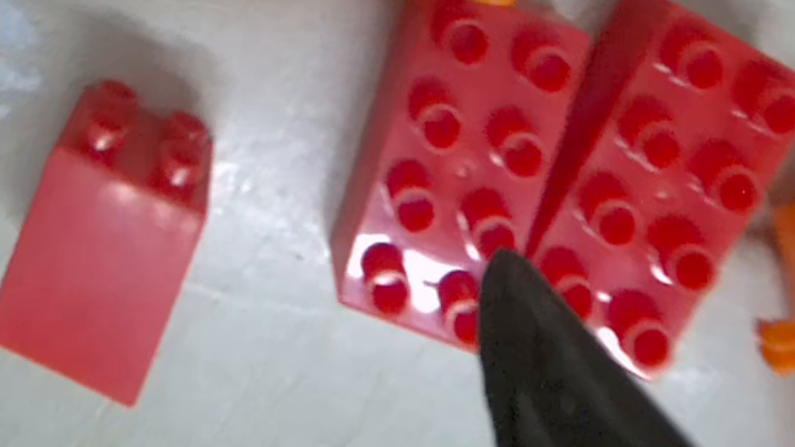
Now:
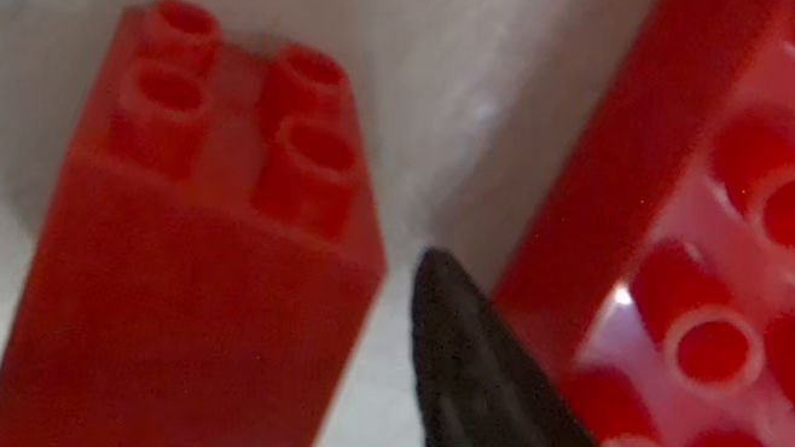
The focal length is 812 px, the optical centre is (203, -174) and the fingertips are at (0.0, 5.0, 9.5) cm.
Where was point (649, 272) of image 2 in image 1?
[386, 178]
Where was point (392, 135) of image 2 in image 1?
[261, 132]
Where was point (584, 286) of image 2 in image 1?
[362, 196]
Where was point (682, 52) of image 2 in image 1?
[396, 59]
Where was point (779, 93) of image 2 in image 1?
[430, 69]
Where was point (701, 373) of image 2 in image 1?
[413, 227]
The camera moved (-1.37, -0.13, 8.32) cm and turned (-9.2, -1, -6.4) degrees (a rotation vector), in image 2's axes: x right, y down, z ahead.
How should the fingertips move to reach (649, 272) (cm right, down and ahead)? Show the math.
Same point in image 1: (386, 178)
Lens distortion: small
Corrected for the turn = (386, 178) rotated by (9.2, 1, 6.4) degrees = (359, 51)
Disparity in x = 359 - 649 = -290 px
Pixels from centre = 359 - 203 = 156 px
Depth = (focal length * move right - pixels from centre * move ahead) / disparity = (812 * (-1.37) - 156 * 8.32) / (-290) = (-1112.44 - 1297.92) / (-290) = -2410.36 / (-290) = 8.3 cm
Right of the camera ~ 4.6 cm
Down from the camera ~ 4.3 cm
From the fingertips = (right, down, depth) - fingertips = (4.6, 4.3, 8.3) - (0.0, 5.0, 9.5) = (4.6, -0.7, -1.2) cm
Is that point where the fingertips would close? maybe
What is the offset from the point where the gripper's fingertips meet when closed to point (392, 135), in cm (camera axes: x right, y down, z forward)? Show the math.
Same point in image 1: (261, 132)
Lens distortion: small
Corrected for the turn = (261, 132) rotated by (9.2, 1, 6.4) degrees = (246, -4)
Disparity in x = 246 - 392 = -146 px
Pixels from centre = 246 - 203 = 43 px
Depth = (focal length * move right - pixels from centre * move ahead) / disparity = (812 * (-1.37) - 43 * 8.32) / (-146) = (-1112.44 - 357.76) / (-146) = -1470.2 / (-146) = 10.1 cm
Right of the camera ~ 2.4 cm
Down from the camera ~ 3.6 cm
From the fingertips = (right, down, depth) - fingertips = (2.4, 3.6, 10.1) - (0.0, 5.0, 9.5) = (2.4, -1.4, 0.6) cm
Is that point where the fingertips would close? maybe
